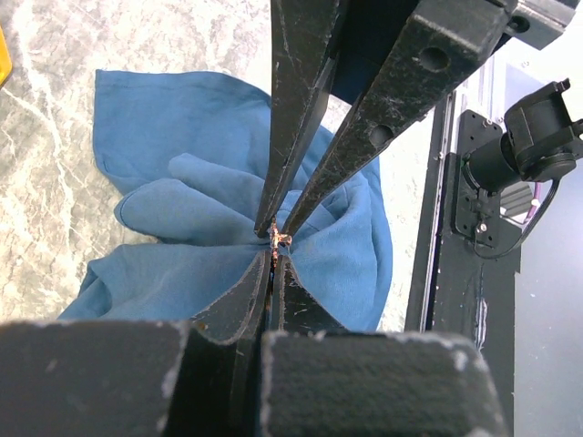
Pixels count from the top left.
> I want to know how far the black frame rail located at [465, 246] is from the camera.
17.4 inches
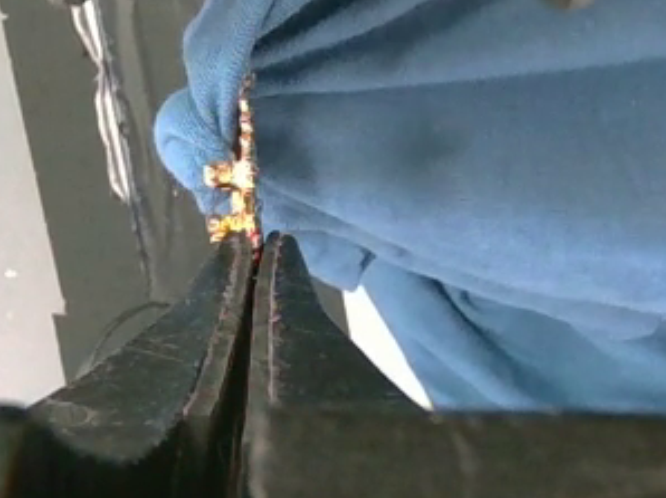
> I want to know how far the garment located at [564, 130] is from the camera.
7.0 inches
